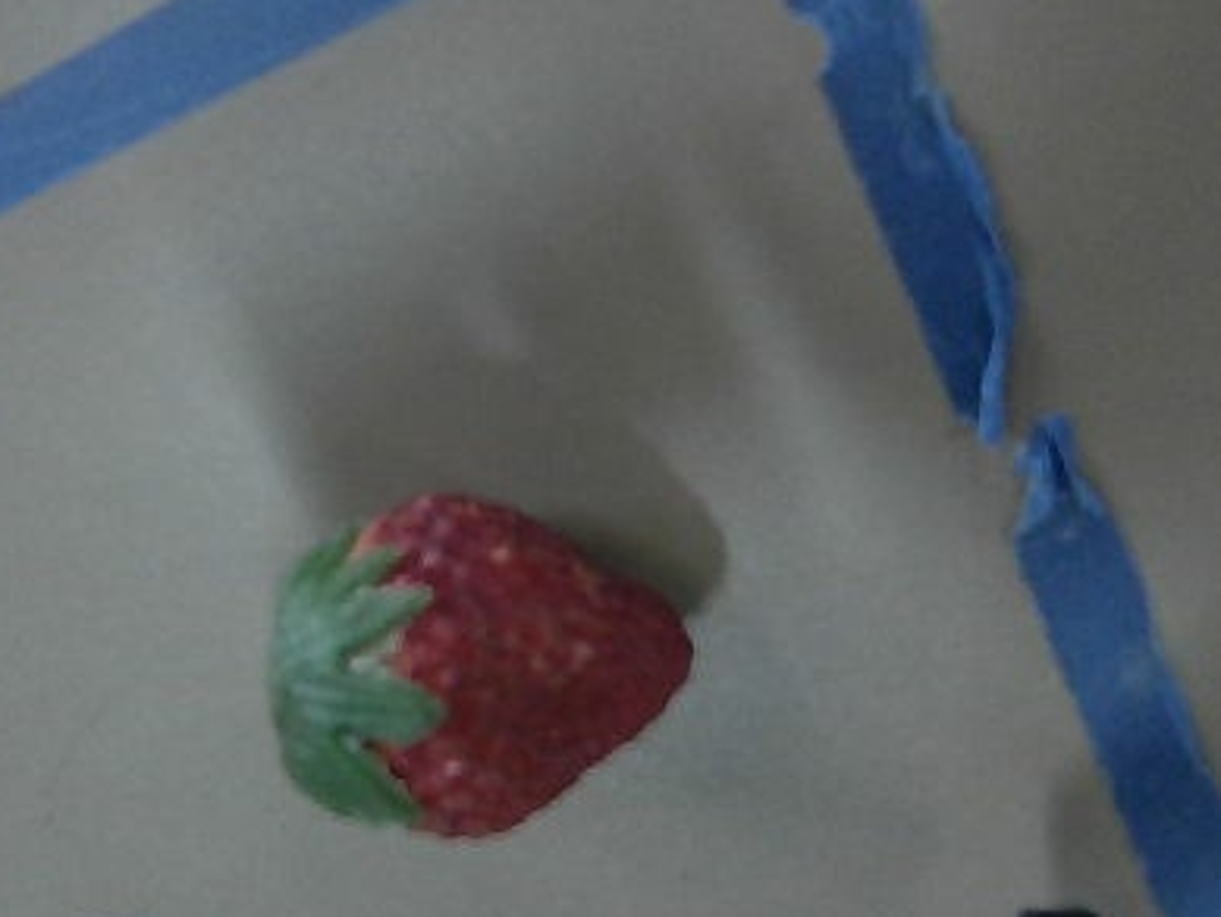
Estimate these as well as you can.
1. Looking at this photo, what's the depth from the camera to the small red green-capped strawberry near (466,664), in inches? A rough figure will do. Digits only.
5
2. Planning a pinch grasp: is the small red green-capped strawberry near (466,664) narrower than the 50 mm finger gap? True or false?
True
